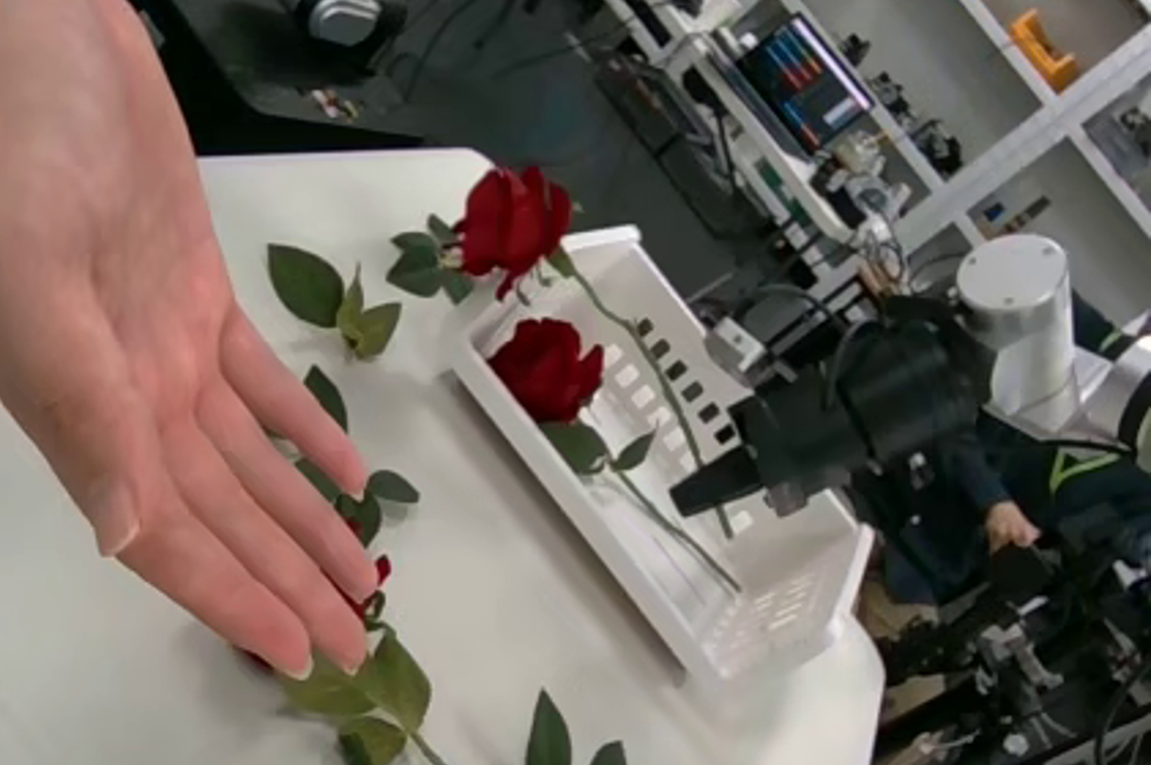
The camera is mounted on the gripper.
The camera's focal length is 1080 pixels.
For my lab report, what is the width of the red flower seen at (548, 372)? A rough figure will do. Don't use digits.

eight centimetres

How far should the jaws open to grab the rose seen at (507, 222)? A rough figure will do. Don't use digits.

seven centimetres

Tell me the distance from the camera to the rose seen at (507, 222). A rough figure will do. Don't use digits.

seventy-two centimetres

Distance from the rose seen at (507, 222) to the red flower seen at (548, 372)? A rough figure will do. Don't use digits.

fourteen centimetres

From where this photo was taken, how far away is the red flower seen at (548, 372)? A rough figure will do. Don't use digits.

eighty-two centimetres

